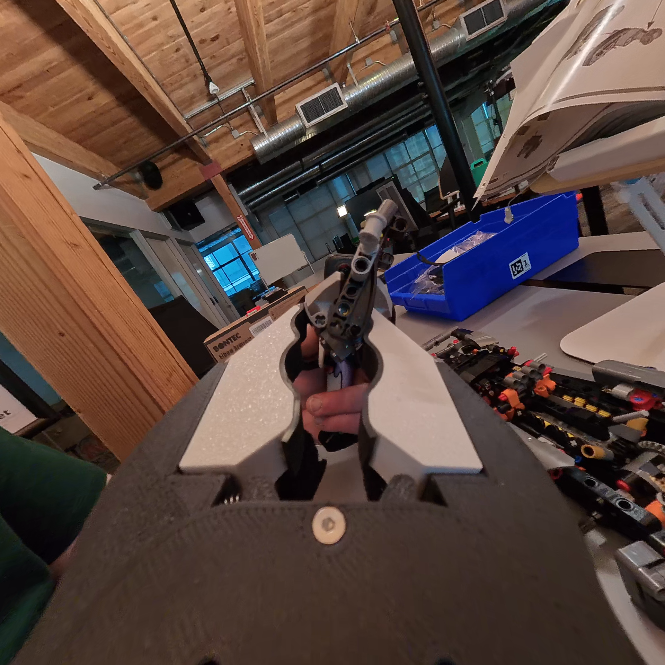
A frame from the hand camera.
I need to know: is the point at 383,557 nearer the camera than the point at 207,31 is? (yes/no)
Yes.
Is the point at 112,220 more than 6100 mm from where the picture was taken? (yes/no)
No.
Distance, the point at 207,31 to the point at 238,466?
About 4473 mm, straight-line.
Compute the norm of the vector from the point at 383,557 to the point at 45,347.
It comes to 764 mm.
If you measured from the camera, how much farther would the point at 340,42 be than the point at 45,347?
My estimate is 3304 mm.
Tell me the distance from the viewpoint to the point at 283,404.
78 mm.
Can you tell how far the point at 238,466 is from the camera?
It's roughly 62 mm from the lens.
